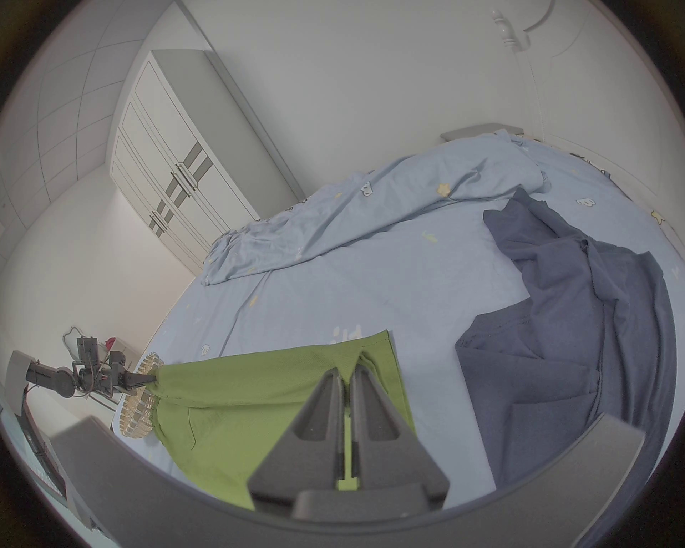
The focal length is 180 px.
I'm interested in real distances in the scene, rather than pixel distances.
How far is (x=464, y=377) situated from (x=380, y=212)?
0.358 metres

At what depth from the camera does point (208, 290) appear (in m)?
0.719

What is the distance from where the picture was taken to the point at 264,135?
3.807 feet

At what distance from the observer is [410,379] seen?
17.7 cm

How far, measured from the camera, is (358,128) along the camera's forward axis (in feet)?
3.450

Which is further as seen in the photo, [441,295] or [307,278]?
[307,278]

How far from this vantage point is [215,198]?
106.9 cm

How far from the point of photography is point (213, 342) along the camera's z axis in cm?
40.1

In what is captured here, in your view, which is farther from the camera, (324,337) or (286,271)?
(286,271)

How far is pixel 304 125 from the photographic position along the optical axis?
108.5 cm

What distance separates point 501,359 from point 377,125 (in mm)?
1383

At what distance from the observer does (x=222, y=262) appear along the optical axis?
0.786 m

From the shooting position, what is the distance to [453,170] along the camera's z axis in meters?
0.345

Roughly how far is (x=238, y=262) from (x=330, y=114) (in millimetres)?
1146

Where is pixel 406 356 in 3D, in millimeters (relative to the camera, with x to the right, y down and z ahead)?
(76, 96, 197)

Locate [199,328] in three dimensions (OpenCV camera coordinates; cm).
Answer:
(-46.6, 17.7, 50.2)

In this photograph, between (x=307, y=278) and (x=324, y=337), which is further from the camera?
(x=307, y=278)

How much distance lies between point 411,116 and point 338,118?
0.483 metres

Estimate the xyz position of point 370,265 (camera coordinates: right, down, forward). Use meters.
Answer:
(0.054, -0.017, 0.343)

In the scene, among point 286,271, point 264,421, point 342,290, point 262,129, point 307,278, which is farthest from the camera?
point 262,129

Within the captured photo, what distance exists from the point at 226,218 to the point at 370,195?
1203mm

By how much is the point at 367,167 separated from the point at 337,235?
1073 millimetres

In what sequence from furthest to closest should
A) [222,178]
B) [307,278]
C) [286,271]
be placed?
[222,178]
[286,271]
[307,278]
